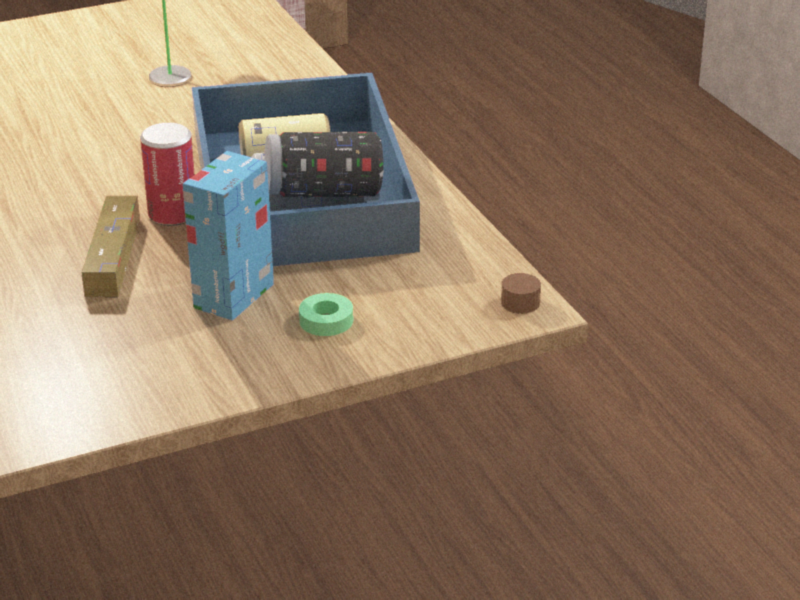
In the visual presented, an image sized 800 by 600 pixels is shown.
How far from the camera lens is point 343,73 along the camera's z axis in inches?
102.38

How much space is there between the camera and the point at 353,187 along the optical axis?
2.138 metres

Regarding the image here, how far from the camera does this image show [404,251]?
2151 millimetres

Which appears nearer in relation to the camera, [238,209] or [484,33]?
[238,209]

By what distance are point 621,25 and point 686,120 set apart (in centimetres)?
59.3

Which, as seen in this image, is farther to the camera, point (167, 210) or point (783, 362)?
point (783, 362)

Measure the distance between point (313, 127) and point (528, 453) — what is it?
1015mm

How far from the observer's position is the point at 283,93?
7.916 ft

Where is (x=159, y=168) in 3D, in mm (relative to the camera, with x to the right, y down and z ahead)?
(-309, -169, 2164)

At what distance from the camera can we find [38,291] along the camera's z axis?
2.083 meters

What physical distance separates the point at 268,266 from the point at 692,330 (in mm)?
1574

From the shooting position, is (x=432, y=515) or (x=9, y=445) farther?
(x=432, y=515)

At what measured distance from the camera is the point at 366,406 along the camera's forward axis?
3230 mm

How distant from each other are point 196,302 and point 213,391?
6.78 inches

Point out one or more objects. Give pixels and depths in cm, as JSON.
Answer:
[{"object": "cap", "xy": [520, 293], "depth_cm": 202.0}, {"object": "box", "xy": [111, 247], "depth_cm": 209.9}]

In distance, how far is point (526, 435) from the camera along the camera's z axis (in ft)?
10.340

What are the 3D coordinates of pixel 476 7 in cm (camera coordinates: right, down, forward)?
(22.0, -84.0, 483.1)

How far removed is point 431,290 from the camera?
6.823ft
